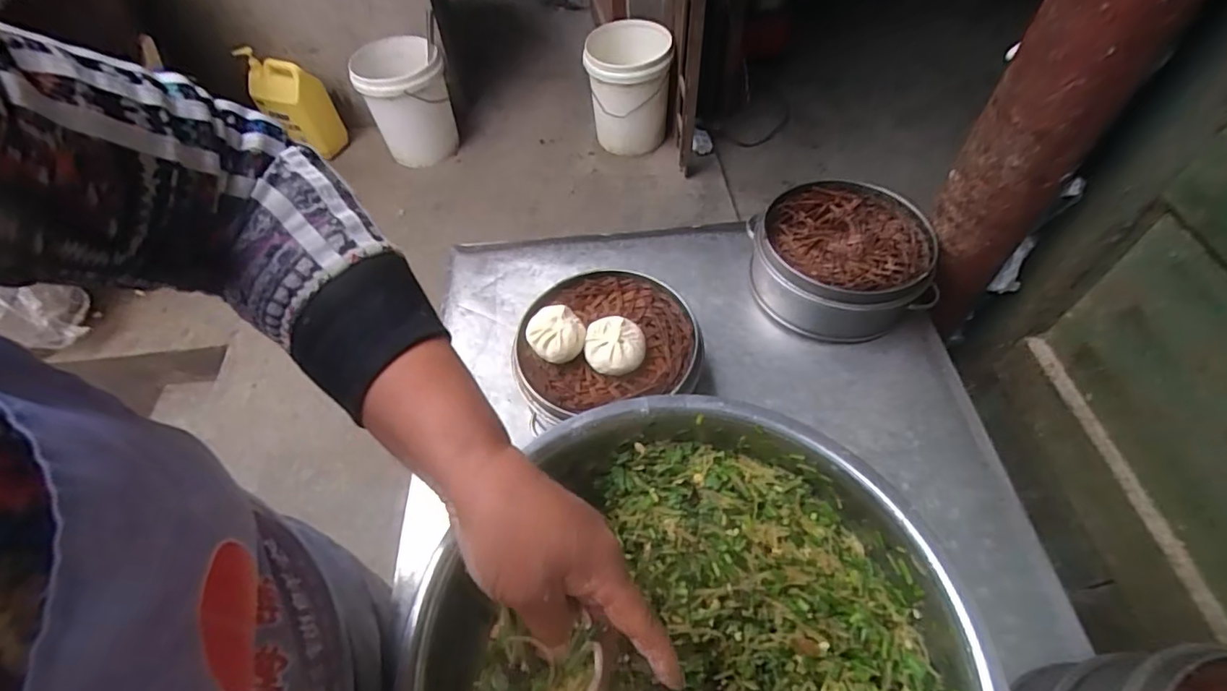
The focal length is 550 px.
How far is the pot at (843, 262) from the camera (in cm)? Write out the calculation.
Endpoints: (750, 261), (937, 261)
Real size ≈ 22.4 cm
Size in the image = 937 − 750 = 187 px
Depth = focal length × real size ÷ size in the image = 550 × 22.4 ÷ 187 = 65.9 cm
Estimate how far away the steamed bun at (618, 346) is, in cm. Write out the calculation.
Endpoints: (583, 346), (646, 346)
Real size ≈ 6.3 cm
Size in the image = 646 − 583 = 63 px
Depth = focal length × real size ÷ size in the image = 550 × 6.3 ÷ 63 = 55.0 cm
